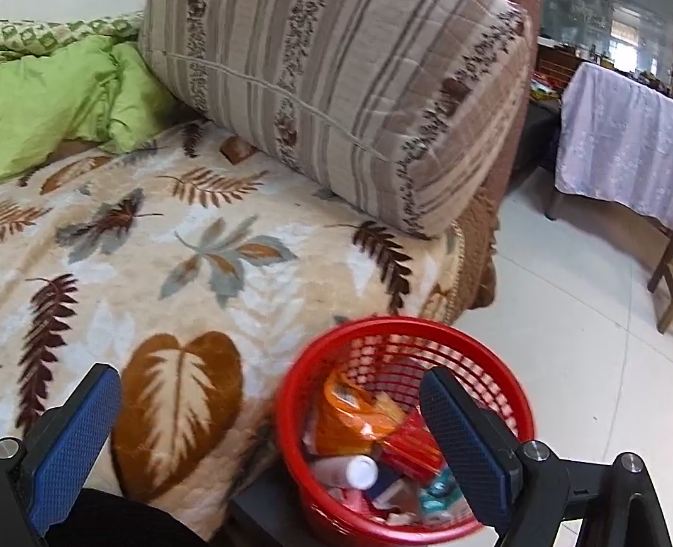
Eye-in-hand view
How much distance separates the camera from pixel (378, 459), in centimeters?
30.7 cm
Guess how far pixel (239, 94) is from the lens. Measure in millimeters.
594 mm
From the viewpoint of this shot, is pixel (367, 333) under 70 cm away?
yes
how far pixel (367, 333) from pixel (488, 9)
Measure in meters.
0.360 m
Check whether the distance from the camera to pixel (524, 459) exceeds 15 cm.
no
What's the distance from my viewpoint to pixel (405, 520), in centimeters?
26.6 cm
